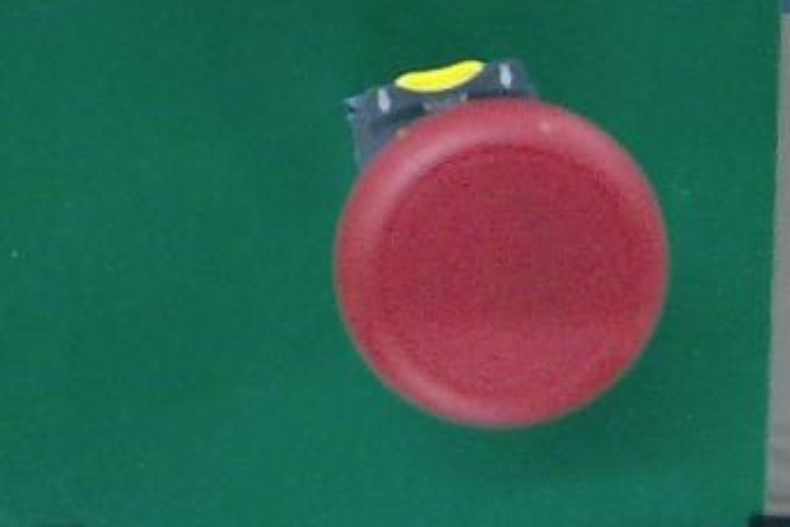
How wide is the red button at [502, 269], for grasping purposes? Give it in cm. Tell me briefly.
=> 4.8cm, roughly.
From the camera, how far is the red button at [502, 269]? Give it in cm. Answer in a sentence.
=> The camera is 15.2cm from the red button at [502, 269].
